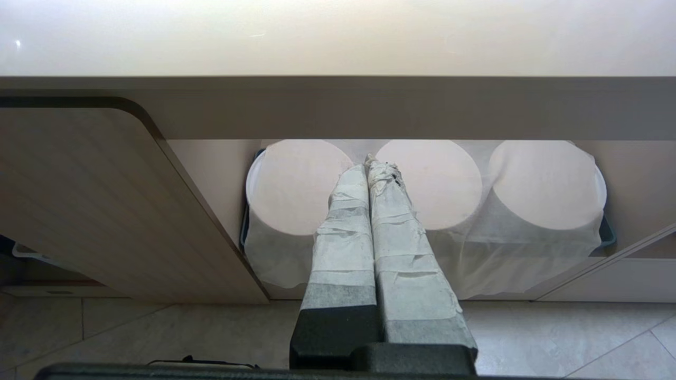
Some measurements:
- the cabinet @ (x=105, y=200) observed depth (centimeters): 49.2
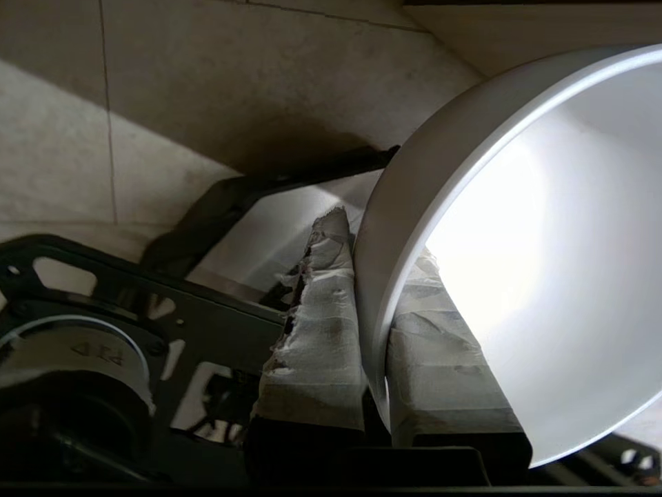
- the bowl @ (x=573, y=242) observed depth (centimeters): 14.0
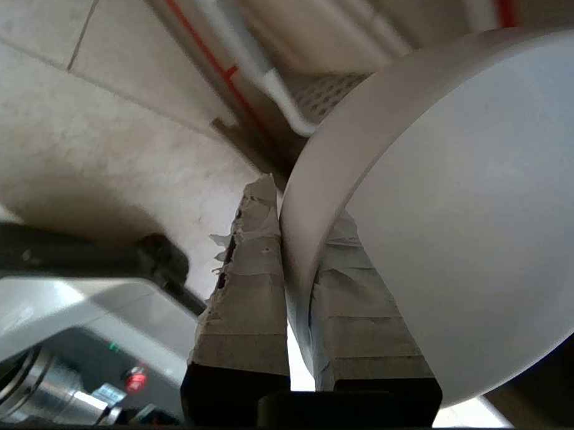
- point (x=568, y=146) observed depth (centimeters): 12.6
